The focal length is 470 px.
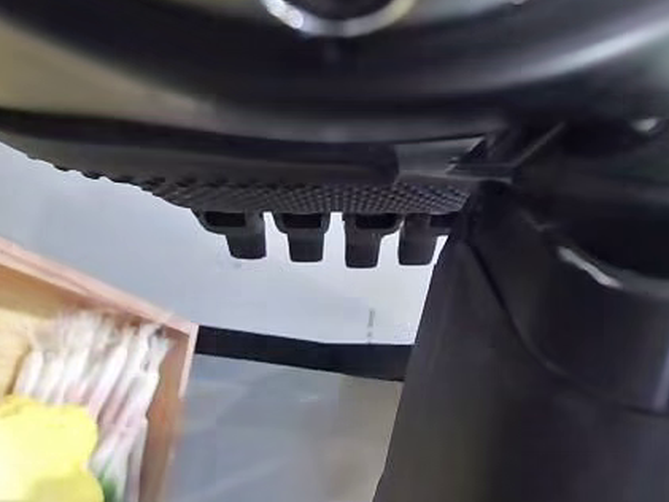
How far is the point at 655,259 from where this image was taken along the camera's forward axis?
54 mm

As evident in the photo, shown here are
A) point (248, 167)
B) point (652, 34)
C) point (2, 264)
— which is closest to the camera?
point (652, 34)

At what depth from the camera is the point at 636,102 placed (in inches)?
1.95

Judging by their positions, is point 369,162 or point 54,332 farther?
point 54,332

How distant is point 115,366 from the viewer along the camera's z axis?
0.421 metres

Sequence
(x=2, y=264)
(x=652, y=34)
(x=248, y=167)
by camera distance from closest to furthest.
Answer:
1. (x=652, y=34)
2. (x=248, y=167)
3. (x=2, y=264)

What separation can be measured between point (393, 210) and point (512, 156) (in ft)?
0.102

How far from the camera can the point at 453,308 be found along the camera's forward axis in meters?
0.062

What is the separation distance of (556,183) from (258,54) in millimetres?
35

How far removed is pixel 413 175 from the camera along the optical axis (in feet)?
0.210

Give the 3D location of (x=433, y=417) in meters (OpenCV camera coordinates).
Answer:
(0.013, 0.023, 0.062)

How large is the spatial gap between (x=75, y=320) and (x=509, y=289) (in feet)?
1.318

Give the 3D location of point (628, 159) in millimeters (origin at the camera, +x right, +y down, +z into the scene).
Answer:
(32, -10, 52)

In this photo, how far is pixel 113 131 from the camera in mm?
57

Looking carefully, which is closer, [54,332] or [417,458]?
[417,458]

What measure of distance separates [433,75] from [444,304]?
0.100 feet

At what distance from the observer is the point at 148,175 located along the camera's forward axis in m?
0.071

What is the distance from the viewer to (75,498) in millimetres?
284

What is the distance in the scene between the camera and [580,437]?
0.045 meters

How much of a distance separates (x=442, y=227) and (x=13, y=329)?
352 millimetres

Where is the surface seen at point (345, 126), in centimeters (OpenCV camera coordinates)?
(0.1, -1.3, 5.2)

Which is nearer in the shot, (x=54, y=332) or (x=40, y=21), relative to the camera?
(x=40, y=21)

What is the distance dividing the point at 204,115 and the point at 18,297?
1.169ft
